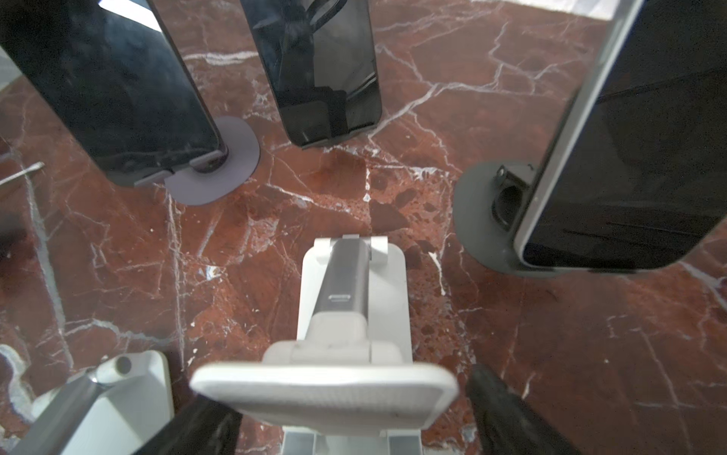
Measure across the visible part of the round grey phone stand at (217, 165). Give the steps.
Actual span ≈ 8.2 cm
Edges: (185, 204), (249, 127)
Apparent span = sqrt((249 - 185)^2 + (204 - 127)^2) = 100 px
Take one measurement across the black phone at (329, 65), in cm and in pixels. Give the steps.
Actual span ≈ 7.1 cm
Edges: (266, 75), (375, 58)
Apparent span = sqrt((375 - 266)^2 + (75 - 58)^2) = 110 px
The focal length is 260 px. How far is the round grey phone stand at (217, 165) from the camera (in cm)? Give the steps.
Depth = focal length * actual span / apparent span = 260 * 8.2 / 100 = 21.3 cm
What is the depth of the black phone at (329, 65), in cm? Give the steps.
Depth = focal length * actual span / apparent span = 260 * 7.1 / 110 = 16.8 cm
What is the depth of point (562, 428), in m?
0.128
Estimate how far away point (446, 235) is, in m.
0.174
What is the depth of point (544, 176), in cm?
10.1
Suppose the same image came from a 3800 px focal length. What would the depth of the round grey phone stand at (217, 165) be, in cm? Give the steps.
Depth = focal length * actual span / apparent span = 3800 * 8.2 / 100 = 311.6 cm
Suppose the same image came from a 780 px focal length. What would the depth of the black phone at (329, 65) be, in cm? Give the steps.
Depth = focal length * actual span / apparent span = 780 * 7.1 / 110 = 50.3 cm
